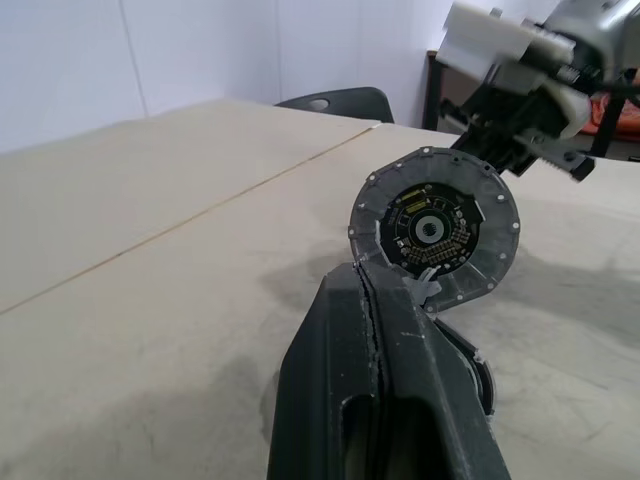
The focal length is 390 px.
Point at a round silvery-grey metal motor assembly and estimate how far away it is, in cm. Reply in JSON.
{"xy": [434, 215], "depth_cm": 18.6}
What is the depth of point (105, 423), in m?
0.186
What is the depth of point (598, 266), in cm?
29.5
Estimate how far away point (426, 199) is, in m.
0.185
